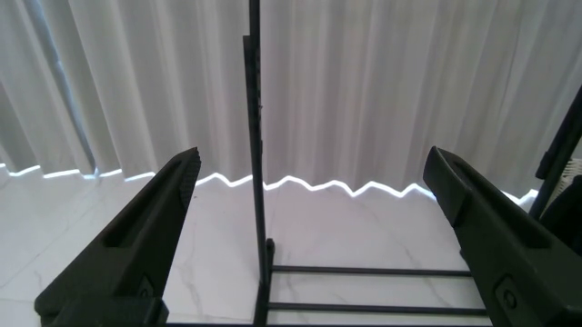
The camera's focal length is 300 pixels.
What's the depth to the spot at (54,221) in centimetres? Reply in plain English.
That's 118.3 cm.
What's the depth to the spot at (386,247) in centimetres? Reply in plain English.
That's 111.1 cm.
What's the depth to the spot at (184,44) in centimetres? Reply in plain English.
That's 115.5 cm.
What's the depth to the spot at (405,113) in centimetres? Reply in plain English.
That's 124.2 cm.
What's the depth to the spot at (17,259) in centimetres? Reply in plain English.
That's 101.8 cm.
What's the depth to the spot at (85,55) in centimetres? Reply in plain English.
That's 120.3 cm.
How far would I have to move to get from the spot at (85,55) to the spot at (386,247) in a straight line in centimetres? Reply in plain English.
Close to 144.3 cm.
